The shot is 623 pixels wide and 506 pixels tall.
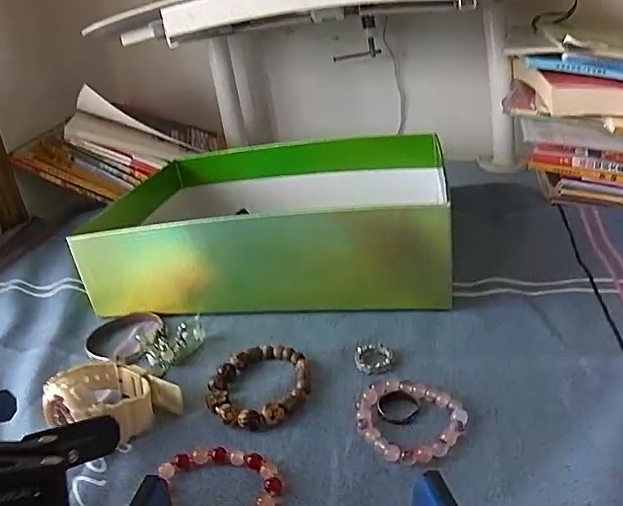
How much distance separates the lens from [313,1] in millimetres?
368

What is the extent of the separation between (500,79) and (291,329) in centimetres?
42.0

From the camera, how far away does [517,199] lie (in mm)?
470

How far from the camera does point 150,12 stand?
0.40 metres

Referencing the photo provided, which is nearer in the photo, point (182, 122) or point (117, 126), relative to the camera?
point (117, 126)

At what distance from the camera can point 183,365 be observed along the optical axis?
1.001 feet

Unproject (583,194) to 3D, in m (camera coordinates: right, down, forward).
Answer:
(0.262, -0.067, 0.438)

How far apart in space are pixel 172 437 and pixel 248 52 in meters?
0.57

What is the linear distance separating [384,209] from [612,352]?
0.16 m

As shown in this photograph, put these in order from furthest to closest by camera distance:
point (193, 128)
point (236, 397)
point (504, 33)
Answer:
point (193, 128)
point (504, 33)
point (236, 397)

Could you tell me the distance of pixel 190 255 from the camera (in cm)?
33.6

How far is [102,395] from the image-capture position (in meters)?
0.26

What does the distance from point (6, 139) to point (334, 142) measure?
0.47m

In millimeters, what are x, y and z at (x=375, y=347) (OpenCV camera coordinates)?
(38, 55, 289)

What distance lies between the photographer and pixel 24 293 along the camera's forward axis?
45.3cm

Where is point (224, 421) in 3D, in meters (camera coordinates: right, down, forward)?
(-0.045, 0.086, 0.246)

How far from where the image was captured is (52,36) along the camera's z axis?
0.70m

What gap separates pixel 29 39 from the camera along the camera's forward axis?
0.65 metres

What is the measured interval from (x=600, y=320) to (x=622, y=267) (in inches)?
3.26

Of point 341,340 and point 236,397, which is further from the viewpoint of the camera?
point 341,340

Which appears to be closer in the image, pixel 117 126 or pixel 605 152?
pixel 605 152

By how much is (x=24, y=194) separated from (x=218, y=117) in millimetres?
303

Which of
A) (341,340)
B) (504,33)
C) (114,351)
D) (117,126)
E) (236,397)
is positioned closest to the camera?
(236,397)
